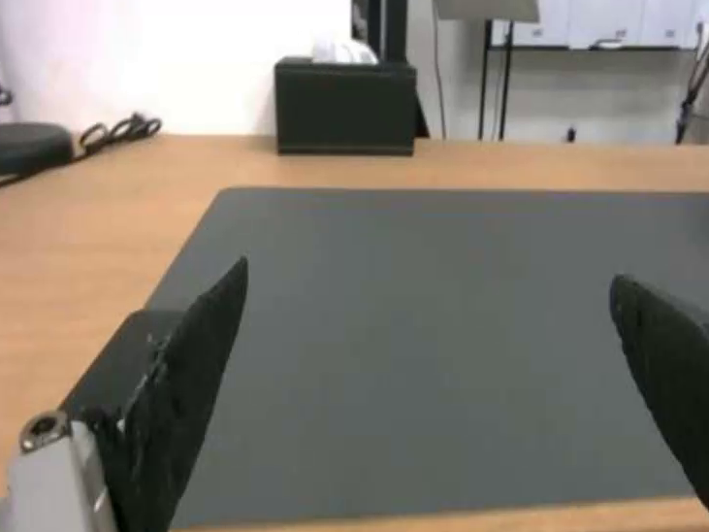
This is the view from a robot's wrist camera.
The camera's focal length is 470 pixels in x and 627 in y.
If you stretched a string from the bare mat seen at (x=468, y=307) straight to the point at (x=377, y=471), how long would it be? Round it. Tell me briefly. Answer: Somewhere around 14 centimeters.
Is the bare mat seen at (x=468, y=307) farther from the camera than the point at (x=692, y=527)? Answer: Yes
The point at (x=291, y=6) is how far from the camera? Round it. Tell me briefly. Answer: About 76 centimeters from the camera.
